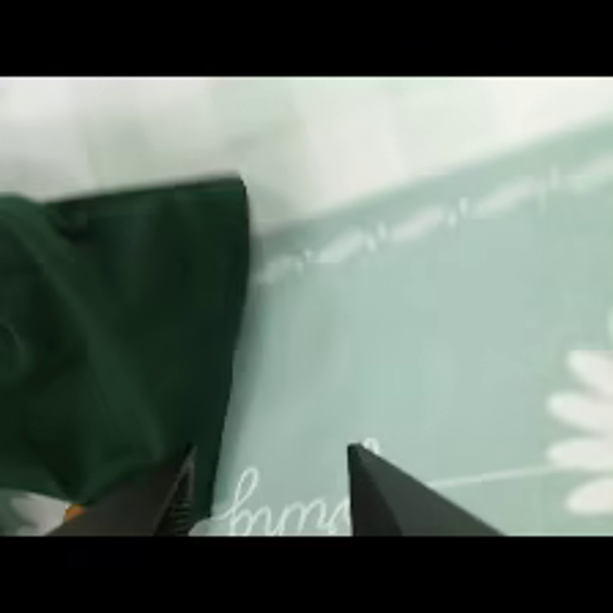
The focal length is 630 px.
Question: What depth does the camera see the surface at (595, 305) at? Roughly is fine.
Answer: About 25cm

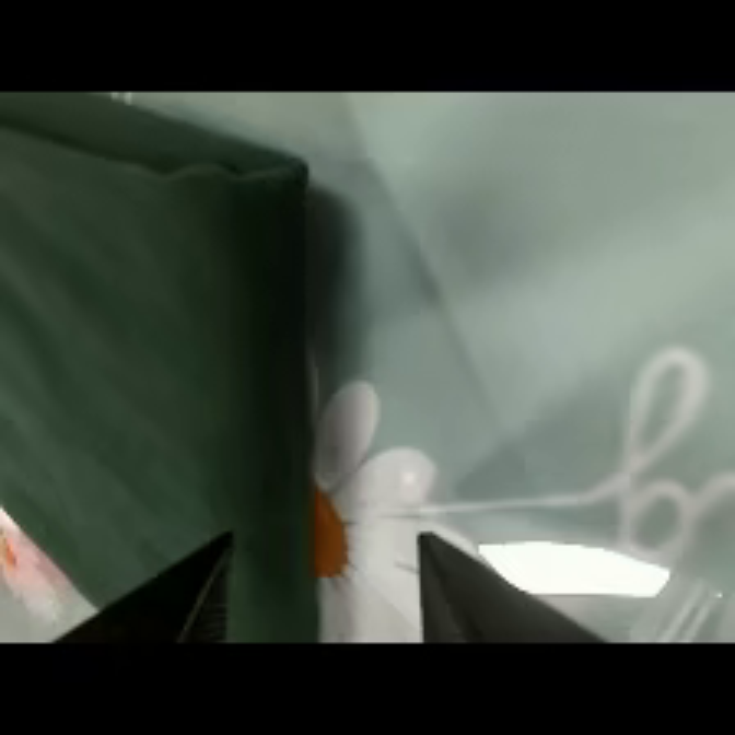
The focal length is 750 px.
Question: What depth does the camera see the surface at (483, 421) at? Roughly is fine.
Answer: About 16cm

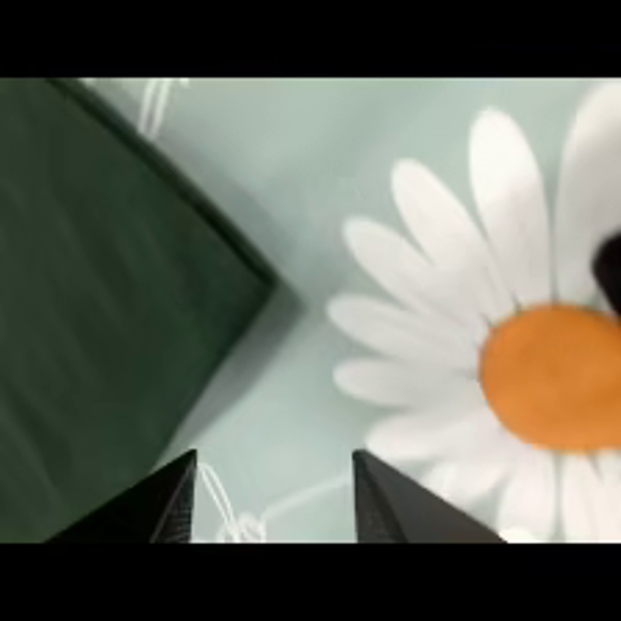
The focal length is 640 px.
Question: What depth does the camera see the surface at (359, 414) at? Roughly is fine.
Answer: About 21cm

